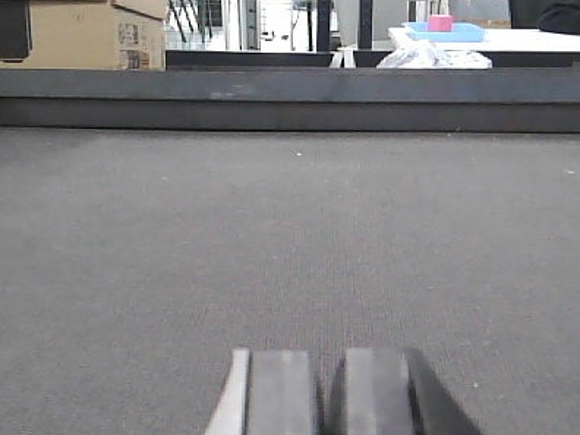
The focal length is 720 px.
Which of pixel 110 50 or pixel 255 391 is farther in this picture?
pixel 110 50

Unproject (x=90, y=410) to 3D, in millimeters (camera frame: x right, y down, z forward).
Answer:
(-102, 99, 381)

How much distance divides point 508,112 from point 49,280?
607 millimetres

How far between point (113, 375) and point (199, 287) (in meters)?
0.114

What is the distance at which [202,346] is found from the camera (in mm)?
439

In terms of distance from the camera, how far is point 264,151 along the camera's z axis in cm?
84.2

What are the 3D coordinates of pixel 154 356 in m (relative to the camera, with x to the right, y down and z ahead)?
(-0.079, 0.081, 0.429)

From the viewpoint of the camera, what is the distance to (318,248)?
578mm

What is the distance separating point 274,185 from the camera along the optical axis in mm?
728

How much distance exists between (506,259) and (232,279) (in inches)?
8.23

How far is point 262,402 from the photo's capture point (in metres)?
0.099

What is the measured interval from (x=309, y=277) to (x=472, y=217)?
0.186m

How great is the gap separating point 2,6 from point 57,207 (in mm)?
388

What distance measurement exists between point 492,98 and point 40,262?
581 mm

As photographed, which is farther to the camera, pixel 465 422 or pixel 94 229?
pixel 94 229

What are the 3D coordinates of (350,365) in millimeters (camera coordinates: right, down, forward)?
(9, 21, 105)

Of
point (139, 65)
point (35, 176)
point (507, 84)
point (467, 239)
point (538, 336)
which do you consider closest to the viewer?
point (538, 336)

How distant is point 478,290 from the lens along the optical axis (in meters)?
0.503

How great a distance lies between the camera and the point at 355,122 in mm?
921

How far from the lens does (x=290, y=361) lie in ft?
0.355

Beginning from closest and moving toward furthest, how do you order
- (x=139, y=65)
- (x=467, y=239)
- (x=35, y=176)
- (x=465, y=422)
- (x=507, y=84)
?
(x=465, y=422), (x=467, y=239), (x=35, y=176), (x=507, y=84), (x=139, y=65)

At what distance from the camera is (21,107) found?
952 mm
